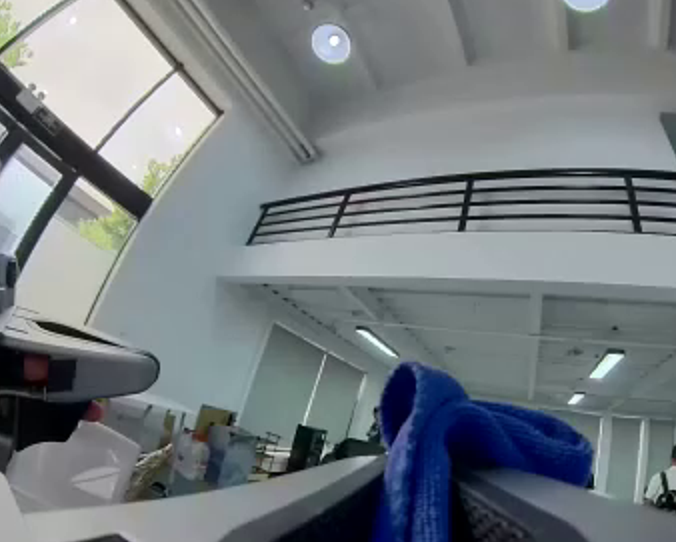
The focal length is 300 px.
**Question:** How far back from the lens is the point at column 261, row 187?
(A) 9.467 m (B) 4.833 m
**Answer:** B

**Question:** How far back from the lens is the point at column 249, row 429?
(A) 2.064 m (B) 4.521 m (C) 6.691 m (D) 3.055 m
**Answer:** B

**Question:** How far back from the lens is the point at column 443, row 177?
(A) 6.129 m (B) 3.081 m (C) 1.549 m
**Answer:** B

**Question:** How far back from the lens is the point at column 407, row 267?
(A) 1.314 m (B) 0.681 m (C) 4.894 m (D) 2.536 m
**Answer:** D

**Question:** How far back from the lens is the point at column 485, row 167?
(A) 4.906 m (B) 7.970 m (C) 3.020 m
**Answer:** C

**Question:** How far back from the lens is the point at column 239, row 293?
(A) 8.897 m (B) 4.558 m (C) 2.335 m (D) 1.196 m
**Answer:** B

